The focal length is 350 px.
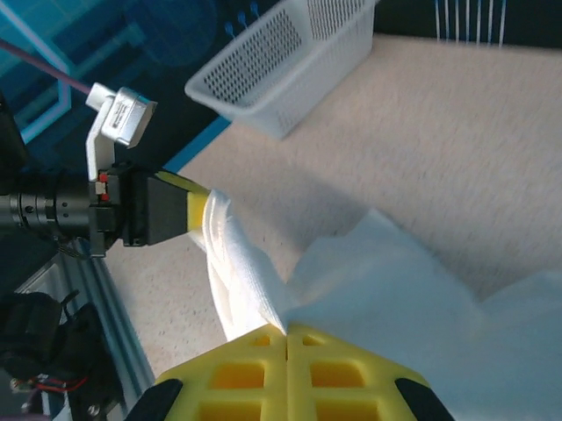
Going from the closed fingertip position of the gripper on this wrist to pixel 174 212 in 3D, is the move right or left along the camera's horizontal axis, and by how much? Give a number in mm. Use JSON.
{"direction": "left", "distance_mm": 93}

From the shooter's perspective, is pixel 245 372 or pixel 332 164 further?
pixel 332 164

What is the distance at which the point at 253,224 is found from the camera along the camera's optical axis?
20.84 inches

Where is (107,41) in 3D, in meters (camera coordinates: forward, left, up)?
(0.611, 0.314, 0.310)

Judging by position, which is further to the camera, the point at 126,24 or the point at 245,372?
the point at 126,24

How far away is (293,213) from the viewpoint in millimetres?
508

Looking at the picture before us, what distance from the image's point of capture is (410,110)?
20.98 inches

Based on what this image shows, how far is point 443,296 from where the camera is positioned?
34.3 cm

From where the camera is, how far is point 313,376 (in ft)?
0.233

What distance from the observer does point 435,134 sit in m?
0.484

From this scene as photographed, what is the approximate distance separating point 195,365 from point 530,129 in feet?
1.648

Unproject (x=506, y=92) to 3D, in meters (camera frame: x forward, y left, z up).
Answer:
(0.474, -0.312, 0.170)

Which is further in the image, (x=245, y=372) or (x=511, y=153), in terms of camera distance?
(x=511, y=153)

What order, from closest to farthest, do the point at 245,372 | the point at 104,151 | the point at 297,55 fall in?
the point at 245,372 → the point at 104,151 → the point at 297,55

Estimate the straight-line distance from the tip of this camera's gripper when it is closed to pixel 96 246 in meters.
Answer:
0.221

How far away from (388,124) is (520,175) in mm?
202

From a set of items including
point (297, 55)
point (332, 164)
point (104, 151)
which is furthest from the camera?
point (297, 55)

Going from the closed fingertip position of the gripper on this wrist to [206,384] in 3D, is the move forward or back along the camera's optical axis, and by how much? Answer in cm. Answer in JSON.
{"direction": "back", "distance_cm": 3.0}

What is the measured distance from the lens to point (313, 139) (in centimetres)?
58.7

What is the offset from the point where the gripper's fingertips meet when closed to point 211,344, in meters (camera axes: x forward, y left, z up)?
(0.341, 0.092, -0.131)

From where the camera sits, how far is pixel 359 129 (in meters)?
0.557

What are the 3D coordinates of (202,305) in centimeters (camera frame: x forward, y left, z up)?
(47.7, 11.1, -12.7)

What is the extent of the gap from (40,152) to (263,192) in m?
0.427

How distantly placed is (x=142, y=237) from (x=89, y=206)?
0.175 ft

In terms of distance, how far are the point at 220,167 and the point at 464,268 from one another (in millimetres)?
455

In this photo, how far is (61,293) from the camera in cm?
63.4

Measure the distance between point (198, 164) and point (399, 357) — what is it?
52.6 cm
